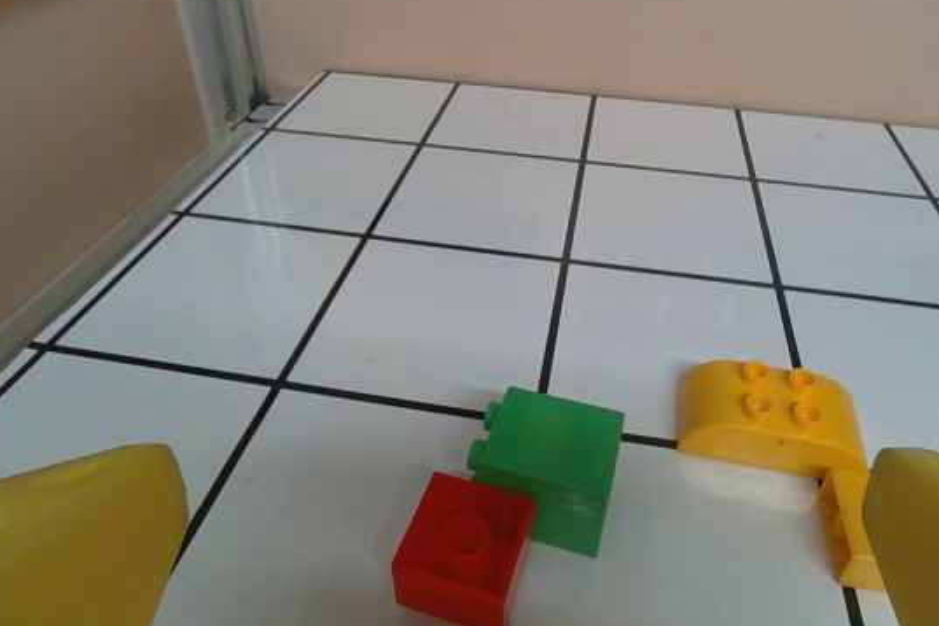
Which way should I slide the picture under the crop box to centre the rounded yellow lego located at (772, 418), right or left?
Left
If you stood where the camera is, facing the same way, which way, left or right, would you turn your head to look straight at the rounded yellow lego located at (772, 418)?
Right
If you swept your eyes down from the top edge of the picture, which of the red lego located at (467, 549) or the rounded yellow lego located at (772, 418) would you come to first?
The rounded yellow lego
